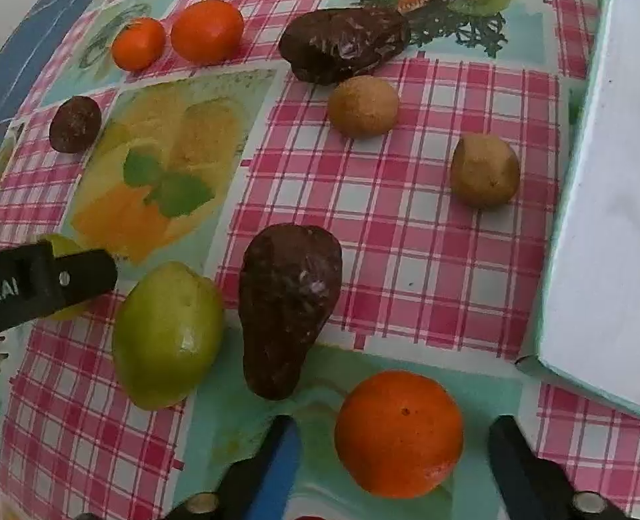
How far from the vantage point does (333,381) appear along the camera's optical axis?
130mm

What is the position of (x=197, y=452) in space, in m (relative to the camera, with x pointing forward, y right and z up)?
(0.134, -0.047, -0.068)

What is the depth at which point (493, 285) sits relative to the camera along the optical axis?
4.92 inches

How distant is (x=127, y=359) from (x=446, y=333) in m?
0.107

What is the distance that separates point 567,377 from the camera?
3.24 inches

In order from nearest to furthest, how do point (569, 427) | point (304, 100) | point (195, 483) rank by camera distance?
point (569, 427) < point (195, 483) < point (304, 100)

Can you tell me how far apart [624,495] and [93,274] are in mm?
209

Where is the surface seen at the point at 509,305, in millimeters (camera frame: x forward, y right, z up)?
(122, 61, -14)

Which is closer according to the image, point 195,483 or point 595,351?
point 595,351

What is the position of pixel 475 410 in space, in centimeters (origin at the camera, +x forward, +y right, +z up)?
(11.4, 4.8, -4.6)

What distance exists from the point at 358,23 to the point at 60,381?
208mm

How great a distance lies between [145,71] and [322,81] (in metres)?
0.137

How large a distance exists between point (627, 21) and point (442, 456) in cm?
22.2

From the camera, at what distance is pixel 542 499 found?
62 mm

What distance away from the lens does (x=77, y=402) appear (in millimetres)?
157

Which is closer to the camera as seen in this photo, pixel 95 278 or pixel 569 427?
pixel 569 427

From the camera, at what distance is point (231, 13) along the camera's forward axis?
183 millimetres

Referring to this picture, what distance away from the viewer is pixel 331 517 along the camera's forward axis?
0.113 metres

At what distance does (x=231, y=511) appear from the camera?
0.226 ft

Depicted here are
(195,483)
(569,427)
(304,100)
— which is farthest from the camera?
(304,100)

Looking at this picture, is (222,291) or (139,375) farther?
(222,291)

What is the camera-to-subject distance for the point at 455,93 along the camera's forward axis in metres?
0.154

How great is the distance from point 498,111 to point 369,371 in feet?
0.369
